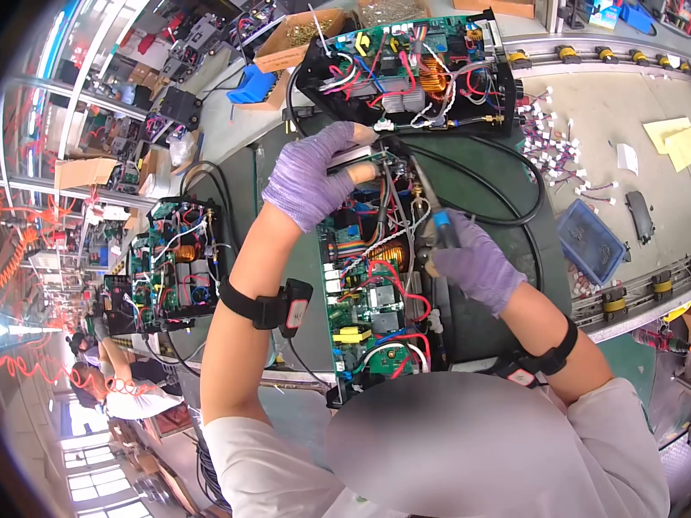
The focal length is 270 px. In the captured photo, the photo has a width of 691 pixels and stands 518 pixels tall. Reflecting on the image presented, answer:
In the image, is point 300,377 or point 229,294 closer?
point 229,294

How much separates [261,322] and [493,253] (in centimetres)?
24.6

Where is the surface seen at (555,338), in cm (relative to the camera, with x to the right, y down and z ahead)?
(22.0, 8.6, 20.7)

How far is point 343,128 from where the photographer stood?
0.223 m

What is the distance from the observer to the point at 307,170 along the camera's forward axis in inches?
8.78

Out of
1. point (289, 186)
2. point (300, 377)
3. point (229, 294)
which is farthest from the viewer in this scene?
point (300, 377)

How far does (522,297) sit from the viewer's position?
8.75 inches

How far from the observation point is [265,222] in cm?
25.7

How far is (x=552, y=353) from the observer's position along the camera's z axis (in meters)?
0.214

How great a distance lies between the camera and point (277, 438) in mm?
246

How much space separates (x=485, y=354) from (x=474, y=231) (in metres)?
0.241

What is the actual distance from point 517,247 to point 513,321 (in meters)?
0.176

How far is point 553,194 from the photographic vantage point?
0.396 m

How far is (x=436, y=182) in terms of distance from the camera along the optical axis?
419mm

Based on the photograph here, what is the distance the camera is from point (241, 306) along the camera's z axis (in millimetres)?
254

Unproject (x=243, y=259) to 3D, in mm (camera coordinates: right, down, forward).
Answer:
(-106, 1, 262)

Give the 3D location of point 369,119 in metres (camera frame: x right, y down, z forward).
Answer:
(0.039, -0.259, 0.445)

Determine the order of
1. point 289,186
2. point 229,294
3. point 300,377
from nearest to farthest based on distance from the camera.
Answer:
point 289,186
point 229,294
point 300,377

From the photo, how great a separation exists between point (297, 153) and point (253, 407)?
0.926 ft

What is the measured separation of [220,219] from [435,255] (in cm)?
63.1

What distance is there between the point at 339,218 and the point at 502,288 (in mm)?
202

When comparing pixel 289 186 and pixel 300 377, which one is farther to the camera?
pixel 300 377
